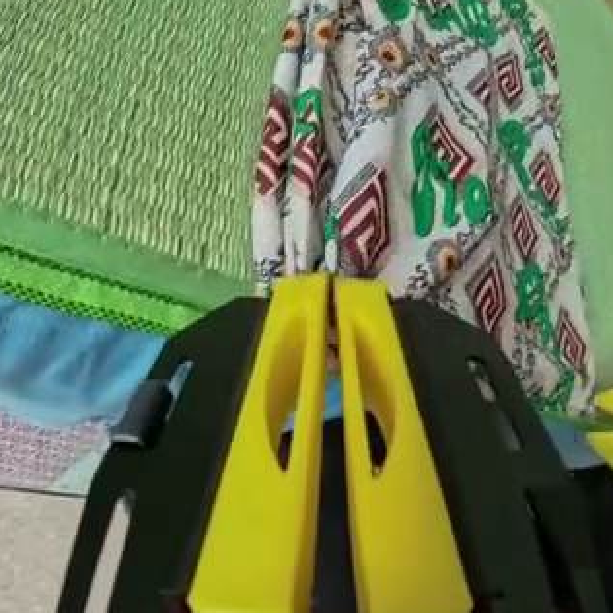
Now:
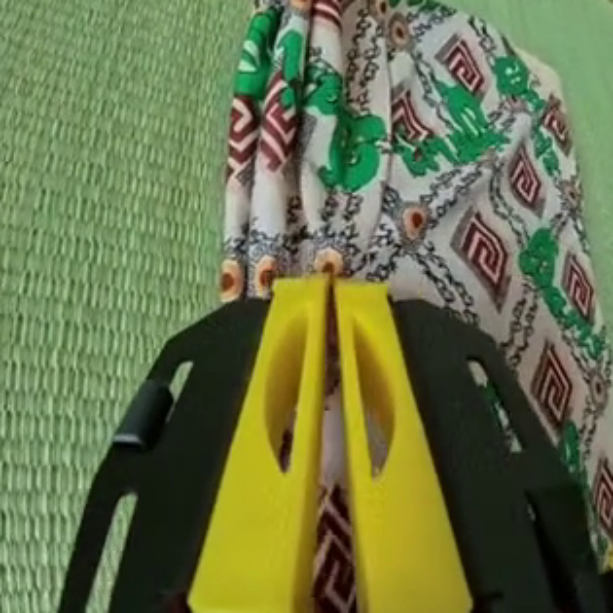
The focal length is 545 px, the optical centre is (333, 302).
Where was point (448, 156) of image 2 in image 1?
[459, 26]
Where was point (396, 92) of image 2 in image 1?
out of view
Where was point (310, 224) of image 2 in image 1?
[352, 22]
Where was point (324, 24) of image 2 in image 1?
out of view
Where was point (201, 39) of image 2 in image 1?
out of view
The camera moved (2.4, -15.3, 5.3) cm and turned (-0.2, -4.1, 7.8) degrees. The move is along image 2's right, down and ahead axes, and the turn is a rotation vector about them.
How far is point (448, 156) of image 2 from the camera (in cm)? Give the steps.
Match in image 1: (459, 26)
Lens distortion: too large to triangulate
Estimated depth ≈ 38.3 cm
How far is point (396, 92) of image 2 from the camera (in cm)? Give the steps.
Match in image 1: out of view, so can't triangulate
Estimated depth ≈ 36.8 cm
